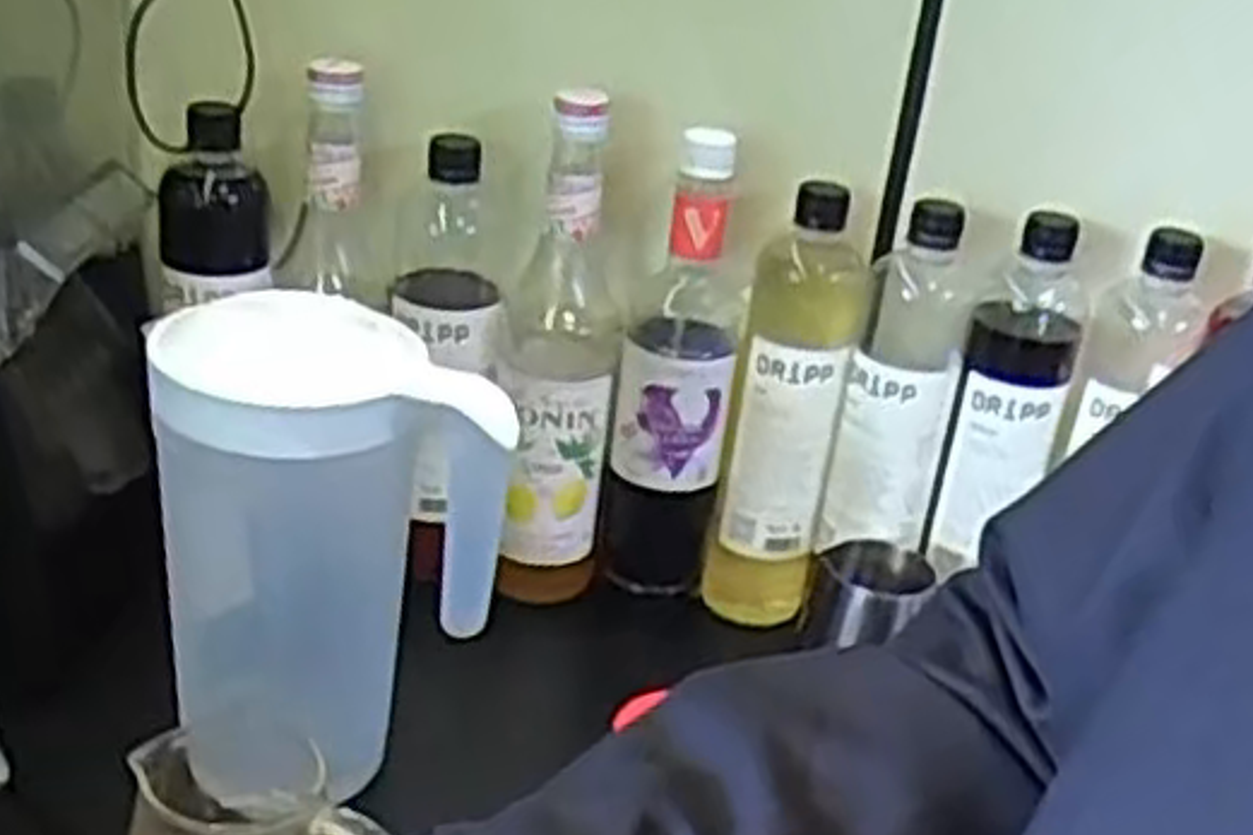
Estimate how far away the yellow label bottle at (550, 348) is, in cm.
90.7
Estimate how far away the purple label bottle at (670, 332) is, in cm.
93.1
